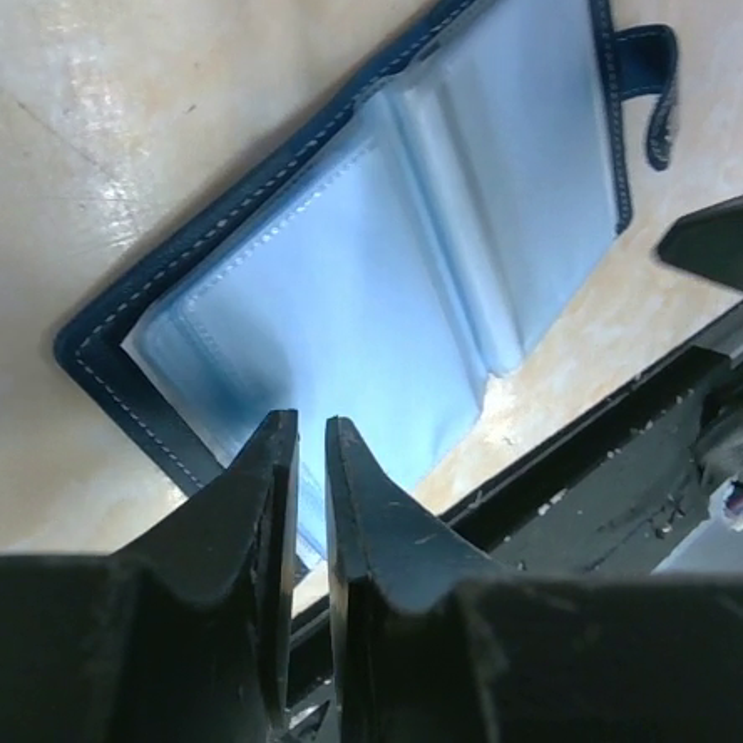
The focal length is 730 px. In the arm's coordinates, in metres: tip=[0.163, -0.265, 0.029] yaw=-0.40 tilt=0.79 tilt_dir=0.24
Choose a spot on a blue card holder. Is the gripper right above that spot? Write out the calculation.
Blue card holder: pixel (365, 283)
Where the gripper would land: (253, 399)
Error right in the image ≈ 0.021 m
Error up in the image ≈ 0.026 m
Image right, in the arm's axes = (cos(yaw), sin(yaw)) = (cos(-0.40), sin(-0.40)) = (0.921, -0.389)
Image up, in the arm's axes = (-sin(yaw), cos(yaw)) = (0.389, 0.921)
Move = error right × image right + error up × image up = 0.021 × (0.921, -0.389) + 0.026 × (0.389, 0.921) = (0.029, 0.016) m
New position = tip + move = (0.163, -0.265) + (0.029, 0.016) = (0.192, -0.249) m
Length of the move = √(0.029² + 0.016²) = 0.033 m
Lined up (within 0.02 m)? 0.033 ≥ 0.02, so no
